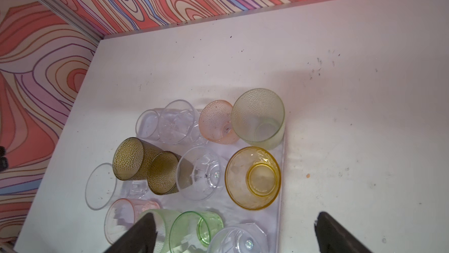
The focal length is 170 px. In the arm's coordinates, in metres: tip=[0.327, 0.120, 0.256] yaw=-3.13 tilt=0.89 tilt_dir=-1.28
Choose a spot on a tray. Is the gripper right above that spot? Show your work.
Tray: pixel (218, 203)
Where the gripper would land: (267, 206)
Gap right in the picture ≈ -0.110 m
Gap up in the picture ≈ -0.001 m
Picture right, in the arm's axes = (cos(yaw), sin(yaw)) = (cos(-3.13), sin(-3.13)) = (-1.000, -0.012)
Picture up, in the arm's axes = (-sin(yaw), cos(yaw)) = (0.012, -1.000)
Move = gap right × picture right + gap up × picture up = -0.110 × (-1.000, -0.012) + (-0.001) × (0.012, -1.000) = (0.110, 0.002) m
New position = tip + move = (0.327, 0.120) + (0.110, 0.002) = (0.437, 0.122) m
Length of the move = √(0.110² + 0.002²) = 0.110 m
Lined up (within 0.02 m)? 0.110 ≥ 0.02, so no
